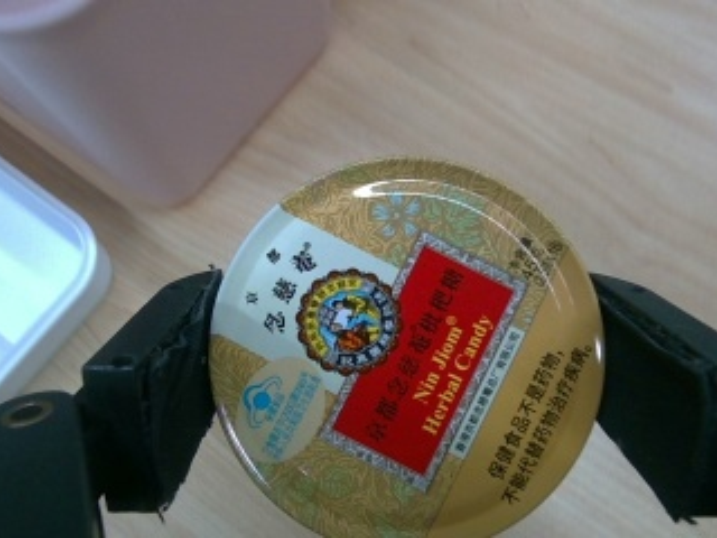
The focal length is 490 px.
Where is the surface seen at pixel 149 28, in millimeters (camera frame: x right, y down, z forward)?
(-67, -77, 154)

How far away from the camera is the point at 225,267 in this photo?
239 mm

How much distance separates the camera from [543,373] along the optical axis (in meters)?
0.079

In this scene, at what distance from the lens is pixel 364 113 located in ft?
0.876

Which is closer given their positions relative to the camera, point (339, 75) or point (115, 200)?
point (115, 200)

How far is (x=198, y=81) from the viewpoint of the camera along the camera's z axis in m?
0.193

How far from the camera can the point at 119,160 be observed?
20.2 centimetres

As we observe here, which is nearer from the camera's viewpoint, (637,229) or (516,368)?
(516,368)

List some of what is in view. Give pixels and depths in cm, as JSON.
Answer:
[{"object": "round gold candy tin", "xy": [408, 355], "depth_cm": 7.9}]

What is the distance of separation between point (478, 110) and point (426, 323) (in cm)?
22.0

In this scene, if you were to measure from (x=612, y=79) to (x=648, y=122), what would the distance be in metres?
0.032

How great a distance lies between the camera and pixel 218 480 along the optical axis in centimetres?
21.2

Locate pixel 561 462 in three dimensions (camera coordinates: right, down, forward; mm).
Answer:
(33, 31, 79)

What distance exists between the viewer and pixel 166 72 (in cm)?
17.4

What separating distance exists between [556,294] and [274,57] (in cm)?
19.8

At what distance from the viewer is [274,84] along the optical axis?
24.8 centimetres

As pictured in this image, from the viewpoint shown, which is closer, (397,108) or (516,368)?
(516,368)

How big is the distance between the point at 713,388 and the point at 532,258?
30mm
